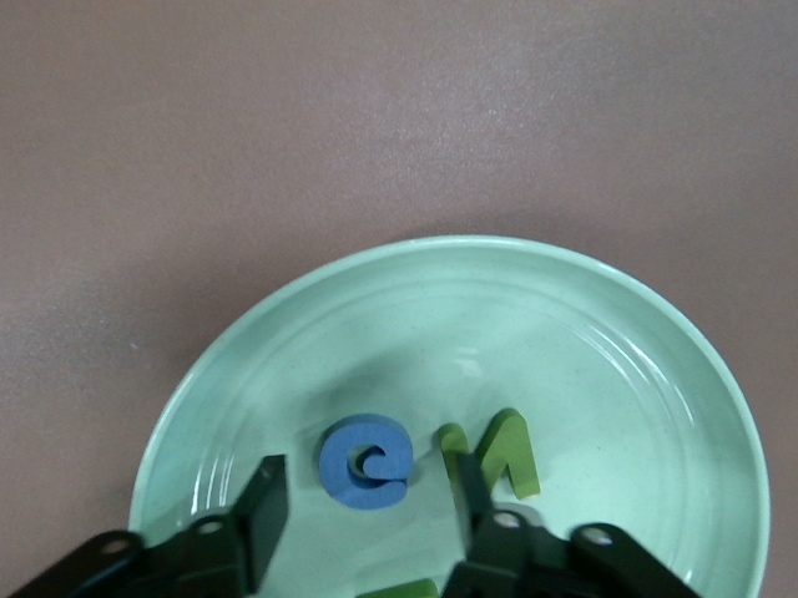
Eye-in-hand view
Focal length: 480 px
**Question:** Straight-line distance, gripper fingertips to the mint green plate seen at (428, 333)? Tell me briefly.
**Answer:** My estimate: 2.1 in.

